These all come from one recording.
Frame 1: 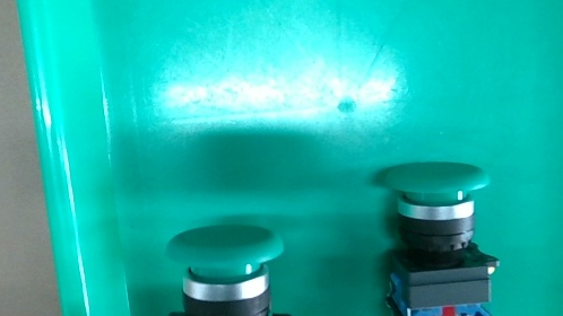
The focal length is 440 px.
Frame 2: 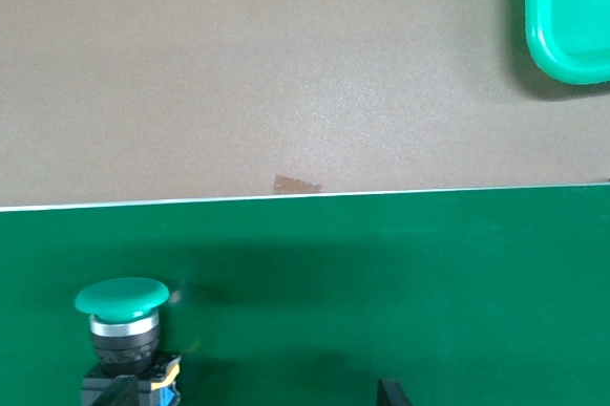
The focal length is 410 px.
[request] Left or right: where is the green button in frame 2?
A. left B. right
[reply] A
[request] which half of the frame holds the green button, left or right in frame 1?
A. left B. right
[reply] B
